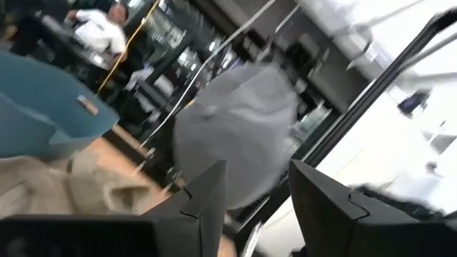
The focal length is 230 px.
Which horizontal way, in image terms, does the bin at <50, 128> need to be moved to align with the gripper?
right
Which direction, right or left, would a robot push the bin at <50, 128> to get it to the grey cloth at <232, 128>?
right
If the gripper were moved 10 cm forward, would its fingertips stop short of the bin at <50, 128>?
Yes.
